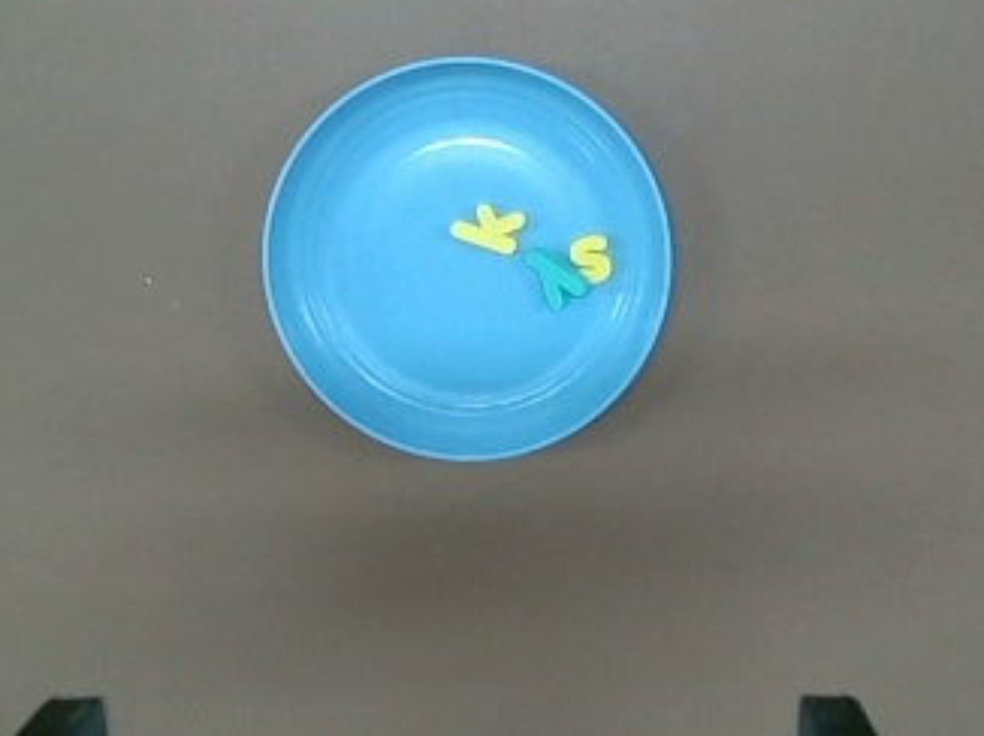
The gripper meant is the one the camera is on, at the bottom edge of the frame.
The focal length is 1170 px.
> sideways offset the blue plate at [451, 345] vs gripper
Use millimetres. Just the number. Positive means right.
-31
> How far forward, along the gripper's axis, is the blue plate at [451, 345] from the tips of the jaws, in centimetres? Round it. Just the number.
42
